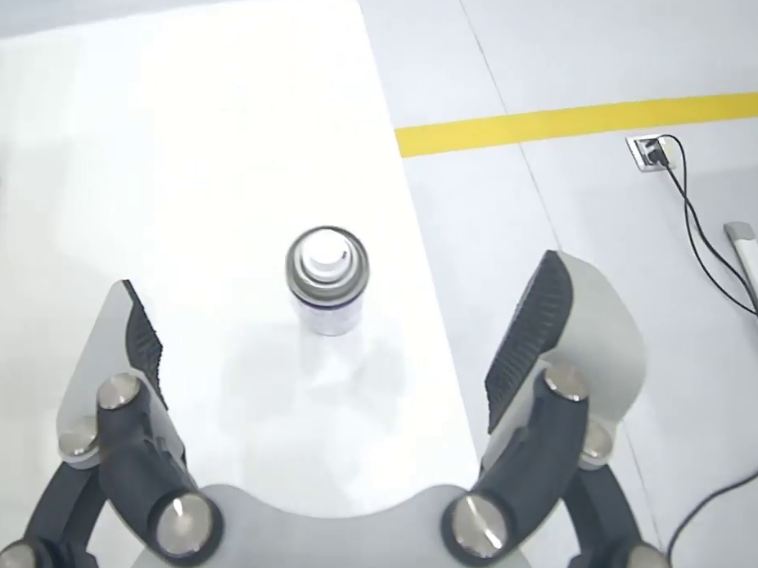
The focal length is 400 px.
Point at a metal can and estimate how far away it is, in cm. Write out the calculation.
Pixel: (328, 270)
Edges: (286, 280), (367, 280)
Span in pixels = 367 − 286 = 81 px
True span ≈ 4.2 cm
Distance = focal length × true span / span in pixels = 400 × 4.2 / 81 = 20.7 cm
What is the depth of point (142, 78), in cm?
36.5
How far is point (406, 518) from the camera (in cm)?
5.9
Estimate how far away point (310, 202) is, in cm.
32.1
